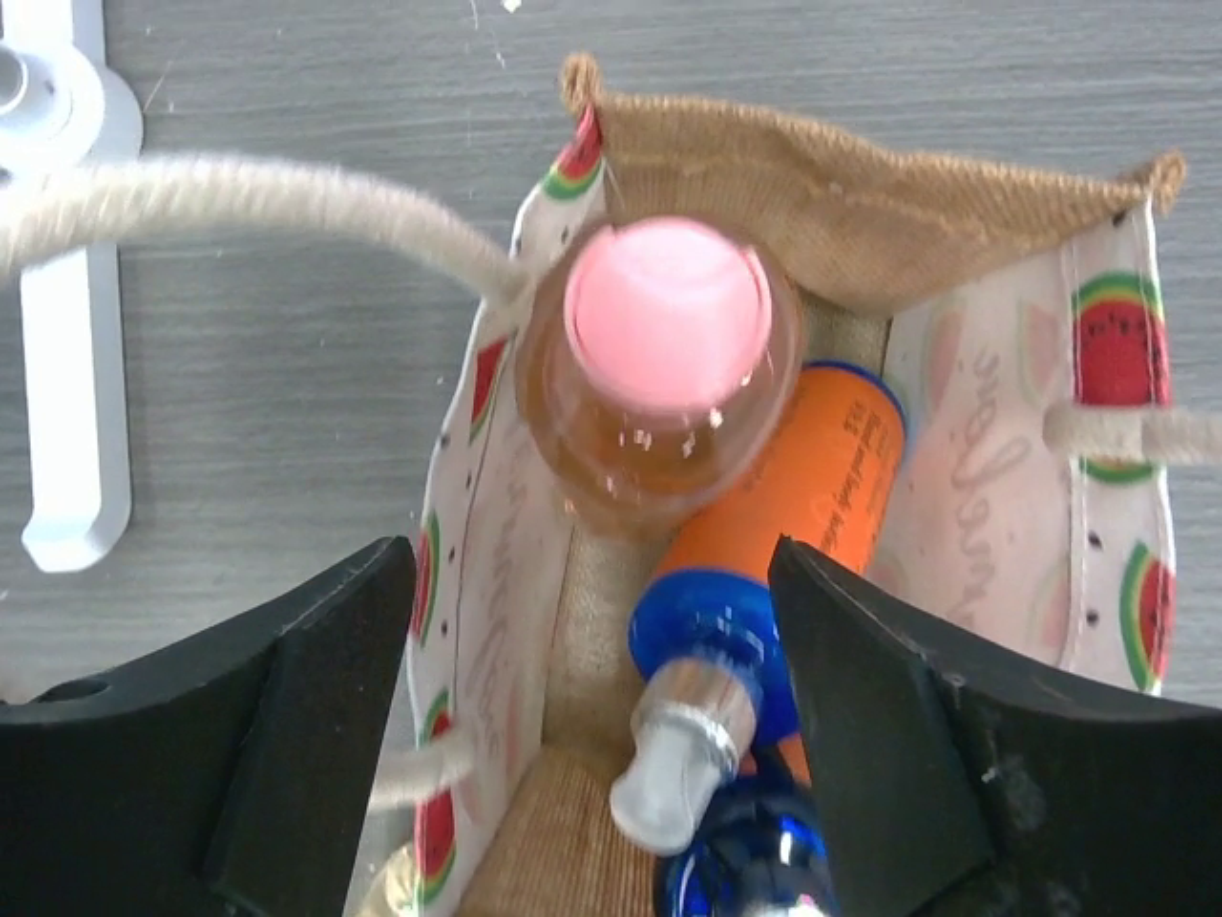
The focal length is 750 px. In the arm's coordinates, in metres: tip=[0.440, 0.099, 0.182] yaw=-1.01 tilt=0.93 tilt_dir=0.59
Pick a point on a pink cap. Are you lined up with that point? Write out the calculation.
Pink cap: pixel (669, 316)
Going straight down, the gripper lands at: (610, 532)
Error right in the picture ≈ 0.014 m
Error up in the picture ≈ 0.037 m
Picture right, in the arm's axes = (cos(yaw), sin(yaw)) = (cos(-1.01), sin(-1.01)) = (0.532, -0.847)
Picture up, in the arm's axes = (-sin(yaw), cos(yaw)) = (0.847, 0.532)
Move = error right · picture right + error up · picture up = 0.014 · (0.532, -0.847) + 0.037 · (0.847, 0.532) = (0.039, 0.008) m
Goal = tip + move = (0.440, 0.099) + (0.039, 0.008) = (0.479, 0.107) m
Distance to move = √(0.039² + 0.008²) = 0.040 m
Lined up (within 0.02 m)? 0.040 ≥ 0.02, so no
